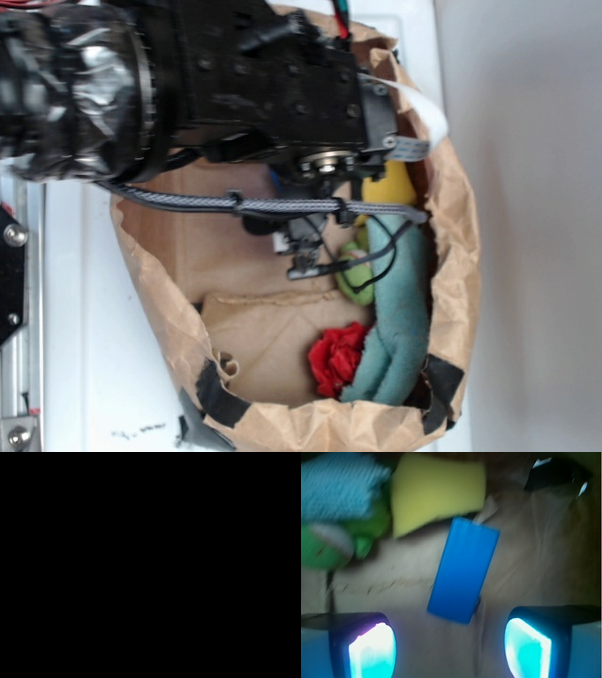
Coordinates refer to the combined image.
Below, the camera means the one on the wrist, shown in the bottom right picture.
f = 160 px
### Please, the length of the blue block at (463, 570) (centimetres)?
6.3 centimetres

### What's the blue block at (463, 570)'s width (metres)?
0.030 metres

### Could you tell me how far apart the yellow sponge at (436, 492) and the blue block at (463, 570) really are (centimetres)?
4.8 centimetres

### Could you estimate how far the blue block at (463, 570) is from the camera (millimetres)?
97 millimetres

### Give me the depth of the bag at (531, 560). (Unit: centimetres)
11.7 centimetres

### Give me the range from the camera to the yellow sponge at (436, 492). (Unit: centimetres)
8.6 centimetres

